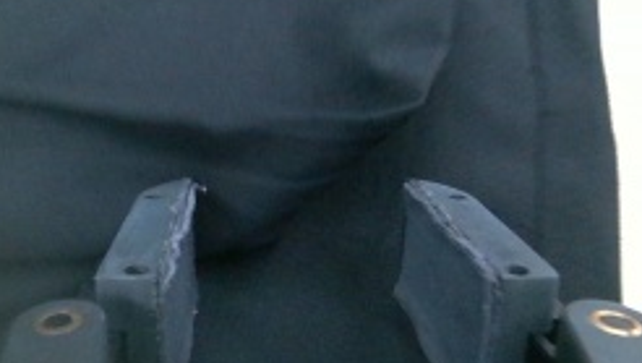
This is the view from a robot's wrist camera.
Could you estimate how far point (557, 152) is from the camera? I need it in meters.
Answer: roughly 0.144 m
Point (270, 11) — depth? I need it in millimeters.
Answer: roughly 145 mm
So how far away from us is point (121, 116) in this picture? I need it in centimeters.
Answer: roughly 12.6 cm
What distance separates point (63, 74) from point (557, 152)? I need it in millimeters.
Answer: roughly 119 mm
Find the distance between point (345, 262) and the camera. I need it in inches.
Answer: roughly 5.3 in
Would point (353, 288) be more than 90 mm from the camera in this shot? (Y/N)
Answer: Y
